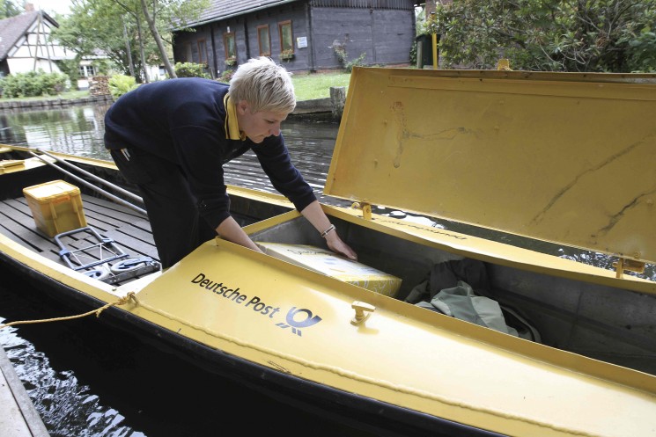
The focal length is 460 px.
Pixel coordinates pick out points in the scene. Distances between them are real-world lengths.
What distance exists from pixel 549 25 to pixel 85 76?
42818mm

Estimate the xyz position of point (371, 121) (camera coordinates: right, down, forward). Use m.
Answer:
(0.27, -0.61, 2.91)

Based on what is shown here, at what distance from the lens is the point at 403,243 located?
300 cm

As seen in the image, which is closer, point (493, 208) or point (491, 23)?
point (493, 208)

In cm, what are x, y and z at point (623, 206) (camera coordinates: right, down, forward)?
(134, -6, 211)

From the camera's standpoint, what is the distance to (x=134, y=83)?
83.0 feet

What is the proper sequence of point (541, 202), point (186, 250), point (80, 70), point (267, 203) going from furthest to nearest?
point (80, 70) → point (267, 203) → point (186, 250) → point (541, 202)

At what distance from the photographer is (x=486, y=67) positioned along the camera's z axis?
23.6ft

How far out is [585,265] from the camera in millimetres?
2529

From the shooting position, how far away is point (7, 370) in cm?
203

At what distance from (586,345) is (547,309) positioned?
0.25m

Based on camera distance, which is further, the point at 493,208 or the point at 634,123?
the point at 493,208

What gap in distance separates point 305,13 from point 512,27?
46.0ft

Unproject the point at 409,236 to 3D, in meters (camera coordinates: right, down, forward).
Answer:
(0.48, 0.10, 2.74)

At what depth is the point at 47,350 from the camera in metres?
3.40

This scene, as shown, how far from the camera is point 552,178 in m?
2.30

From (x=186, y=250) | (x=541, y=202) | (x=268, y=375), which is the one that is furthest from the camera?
(x=186, y=250)

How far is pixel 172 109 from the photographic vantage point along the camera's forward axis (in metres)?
2.17

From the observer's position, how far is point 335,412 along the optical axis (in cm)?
190

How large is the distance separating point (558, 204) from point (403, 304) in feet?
3.17

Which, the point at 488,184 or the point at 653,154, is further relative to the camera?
the point at 488,184

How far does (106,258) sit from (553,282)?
10.6 feet

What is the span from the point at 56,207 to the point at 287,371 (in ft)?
11.0
